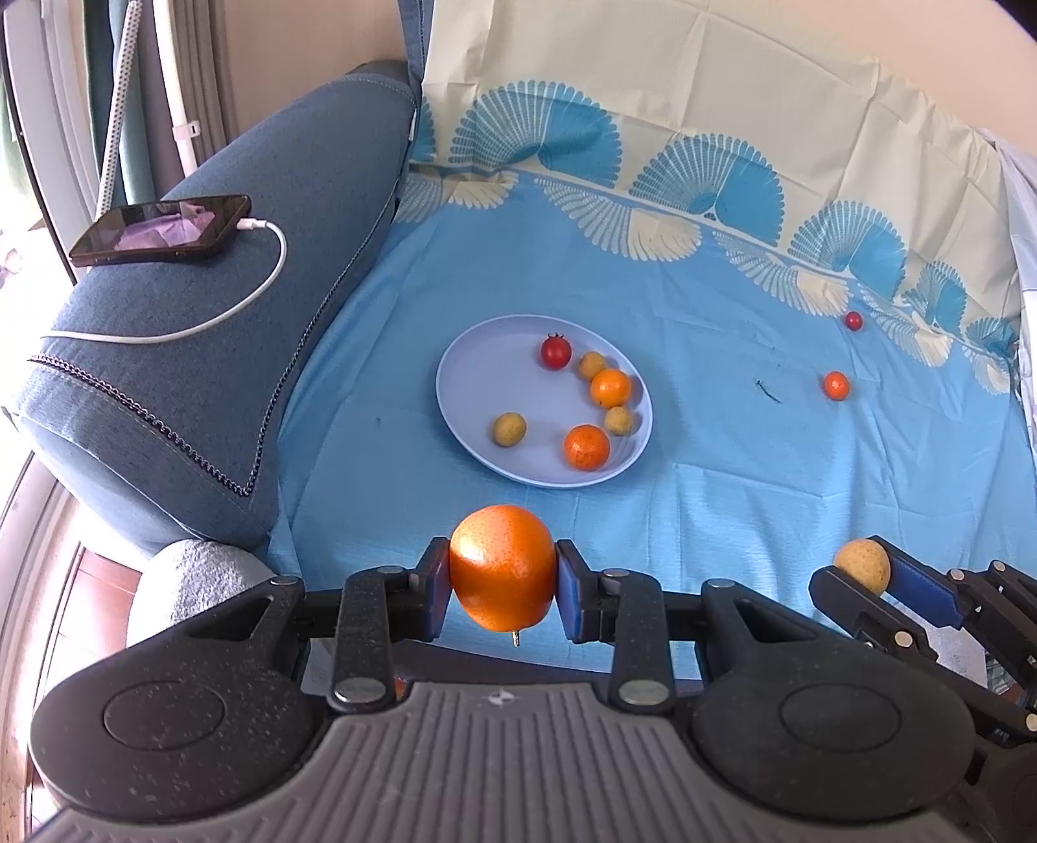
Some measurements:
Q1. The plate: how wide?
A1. It measures about 201 mm.

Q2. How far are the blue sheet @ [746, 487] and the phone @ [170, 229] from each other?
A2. About 552 mm, straight-line.

